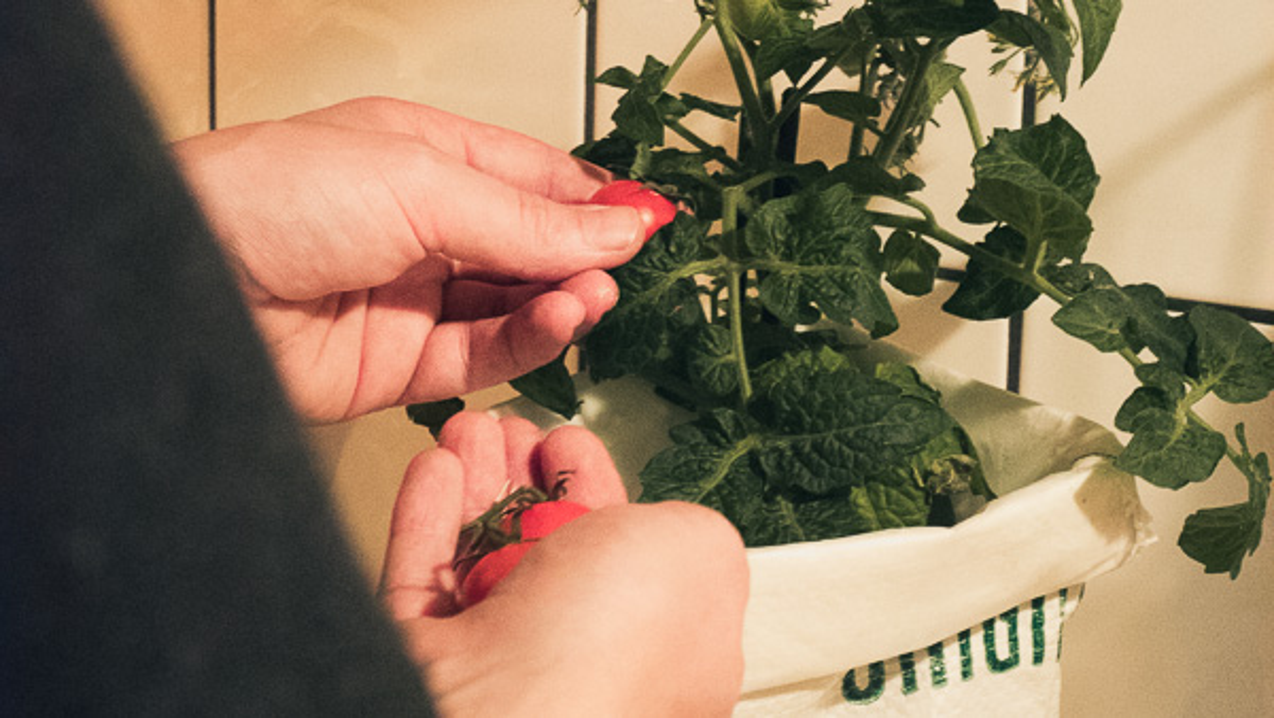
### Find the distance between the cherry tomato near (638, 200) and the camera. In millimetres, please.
About 434 millimetres.

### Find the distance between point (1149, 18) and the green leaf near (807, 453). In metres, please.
About 0.209 metres.

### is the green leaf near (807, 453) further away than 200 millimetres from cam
Yes.

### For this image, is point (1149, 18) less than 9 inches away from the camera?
No.

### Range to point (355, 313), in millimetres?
About 483 millimetres.

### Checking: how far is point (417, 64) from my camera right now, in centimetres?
About 61.4 centimetres.

